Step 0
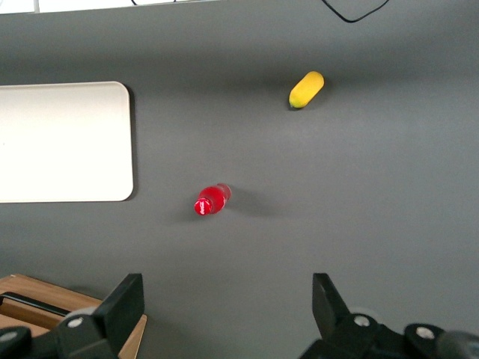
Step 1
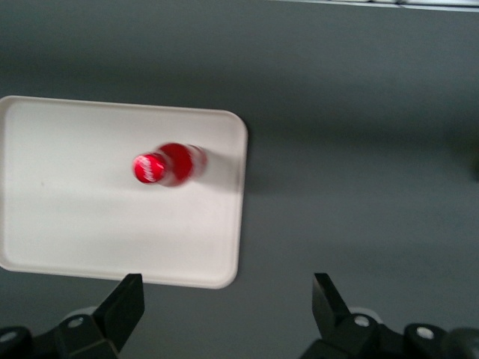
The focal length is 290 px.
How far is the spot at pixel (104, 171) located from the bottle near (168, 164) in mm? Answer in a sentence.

The distance of the spot at pixel (104, 171) from the bottle near (168, 164) is about 218 millimeters.

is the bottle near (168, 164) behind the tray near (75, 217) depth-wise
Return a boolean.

false

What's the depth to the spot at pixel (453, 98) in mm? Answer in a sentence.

Relative to the camera, the spot at pixel (453, 98) sits at a depth of 426 millimeters.

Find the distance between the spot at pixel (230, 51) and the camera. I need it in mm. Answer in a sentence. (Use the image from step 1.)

The picture puts the spot at pixel (230, 51) at a depth of 423 millimeters.

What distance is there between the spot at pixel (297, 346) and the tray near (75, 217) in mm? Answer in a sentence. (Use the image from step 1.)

The actual distance between the spot at pixel (297, 346) and the tray near (75, 217) is close to 406 millimeters.

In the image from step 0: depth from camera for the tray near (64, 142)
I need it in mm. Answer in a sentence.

The picture puts the tray near (64, 142) at a depth of 657 millimeters.

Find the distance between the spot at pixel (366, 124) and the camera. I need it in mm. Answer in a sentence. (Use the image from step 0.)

The spot at pixel (366, 124) is at a depth of 627 millimeters.

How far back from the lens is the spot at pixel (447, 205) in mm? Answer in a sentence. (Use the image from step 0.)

The distance from the camera to the spot at pixel (447, 205) is 631 millimeters.

